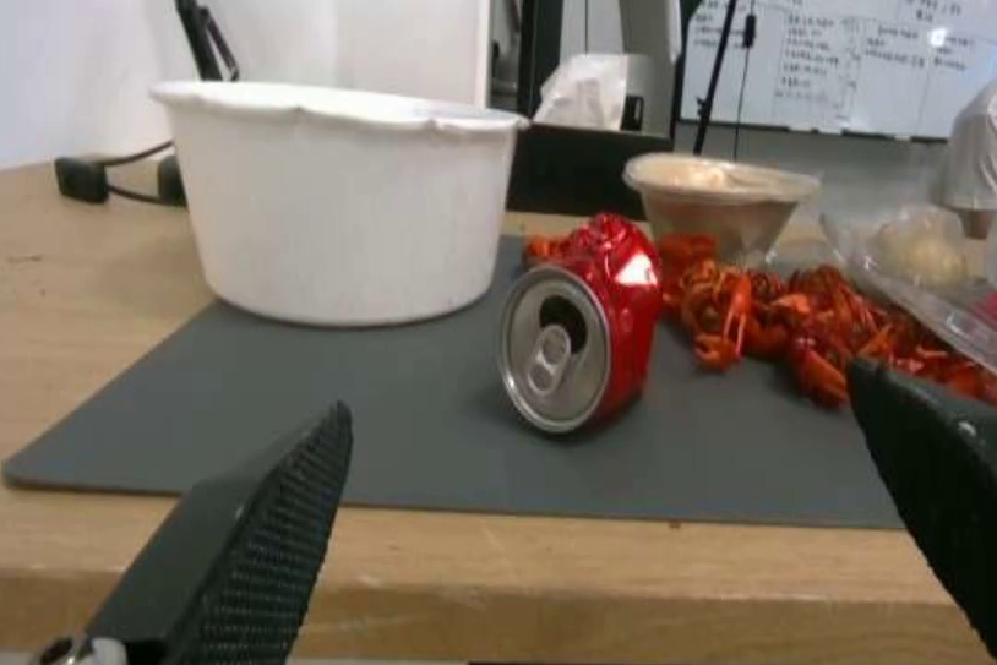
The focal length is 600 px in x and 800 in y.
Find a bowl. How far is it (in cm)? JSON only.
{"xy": [347, 208], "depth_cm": 30.9}
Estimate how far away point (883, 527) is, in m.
0.225
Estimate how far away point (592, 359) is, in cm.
24.6
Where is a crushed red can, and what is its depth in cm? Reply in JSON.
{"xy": [579, 319], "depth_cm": 24.8}
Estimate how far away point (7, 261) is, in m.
0.384
